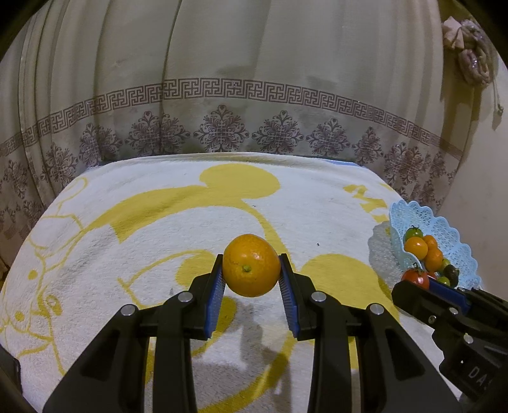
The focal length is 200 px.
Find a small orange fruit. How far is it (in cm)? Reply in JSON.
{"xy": [251, 263], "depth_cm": 9.4}
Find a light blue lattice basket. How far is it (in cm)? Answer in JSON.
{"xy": [404, 215], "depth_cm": 26.6}
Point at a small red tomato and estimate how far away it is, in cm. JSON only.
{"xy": [411, 275], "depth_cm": 9.3}
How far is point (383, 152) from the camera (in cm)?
52.3
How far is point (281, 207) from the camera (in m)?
0.313
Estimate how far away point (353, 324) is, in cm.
6.2
